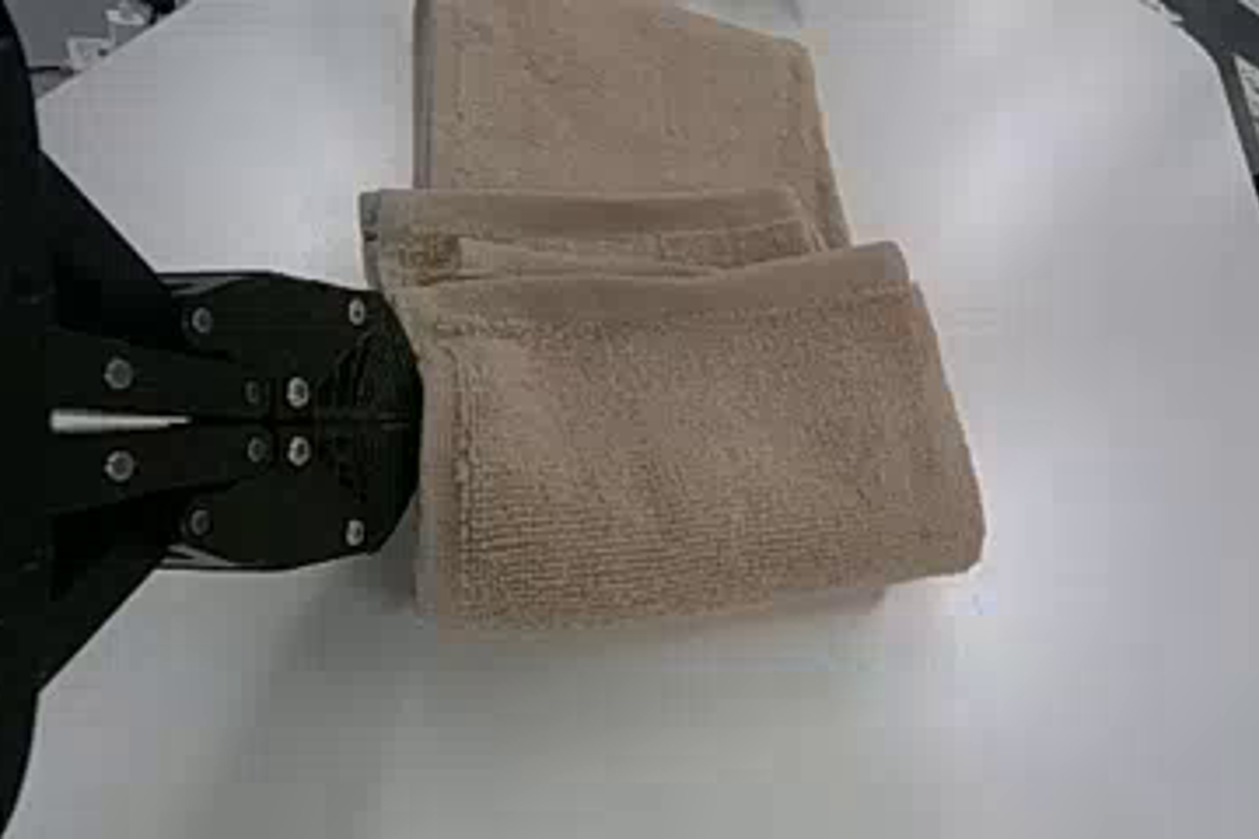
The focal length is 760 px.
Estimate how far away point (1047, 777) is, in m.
0.250
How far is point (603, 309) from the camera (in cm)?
23.2
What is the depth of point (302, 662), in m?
0.186
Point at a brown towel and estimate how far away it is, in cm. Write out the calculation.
Location: (585, 96)
Edge pixels: (418, 77), (823, 137)
Size in pixels = sqrt((823 - 418)^2 + (137 - 77)^2) = 409 px
Real size ≈ 17.9 cm
Depth = focal length * real size / size in pixels = 760 * 17.9 / 409 = 33.3 cm
